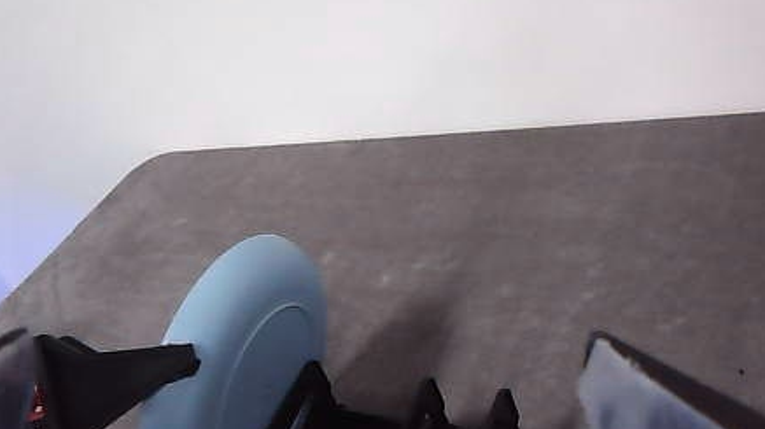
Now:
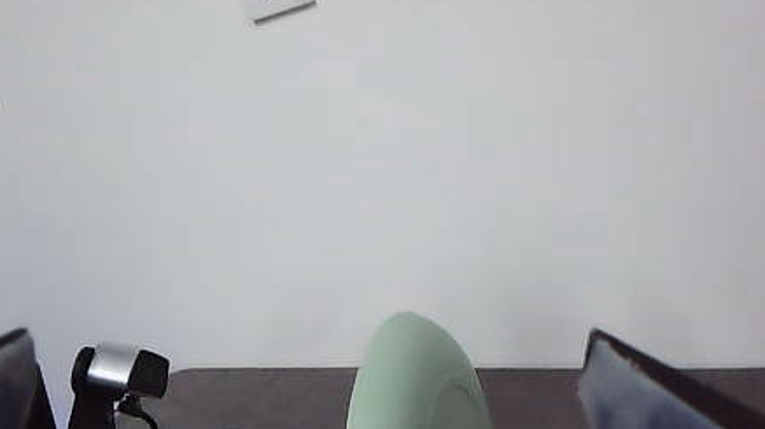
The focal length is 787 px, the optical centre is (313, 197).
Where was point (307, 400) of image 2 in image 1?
[291, 179]
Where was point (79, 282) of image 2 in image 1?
[38, 68]
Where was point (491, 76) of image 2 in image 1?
out of view
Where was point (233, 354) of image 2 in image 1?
[213, 135]
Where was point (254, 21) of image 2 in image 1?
out of view
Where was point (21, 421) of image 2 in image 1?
on the gripper
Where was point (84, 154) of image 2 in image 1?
out of view
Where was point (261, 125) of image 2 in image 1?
out of view
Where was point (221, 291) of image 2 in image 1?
[189, 68]
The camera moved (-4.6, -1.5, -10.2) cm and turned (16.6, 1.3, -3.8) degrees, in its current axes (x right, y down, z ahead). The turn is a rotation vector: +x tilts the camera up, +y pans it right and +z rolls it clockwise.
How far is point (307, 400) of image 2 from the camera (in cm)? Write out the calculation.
Same point in image 1: (291, 179)
Lens distortion: small
Corrected for the turn = (291, 179) rotated by (-16.6, -1.3, 3.8) degrees = (265, 410)
Disparity in x = 265 − 307 = -42 px
Pixels from centre = 265 − 313 = -48 px
Depth = (focal length × move right − pixels from centre × move ahead) / disparity = (787 × (-4.6) − (-48) × (-10.2)) / (-42) = (-3620.2 − 489.6) / (-42) = -4109.8 / (-42) = 97.9 cm
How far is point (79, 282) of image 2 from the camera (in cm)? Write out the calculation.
Same point in image 1: (38, 68)
Lens distortion: small
Corrected for the turn = (38, 68) rotated by (-16.6, -1.3, 3.8) degrees = (22, 279)
Disparity in x = 22 − 79 = -57 px
Pixels from centre = 22 − 313 = -291 px
Depth = (focal length × move right − pixels from centre × move ahead) / disparity = (787 × (-4.6) − (-291) × (-10.2)) / (-57) = (-3620.2 − 2968.2) / (-57) = -6588.4 / (-57) = 115.6 cm
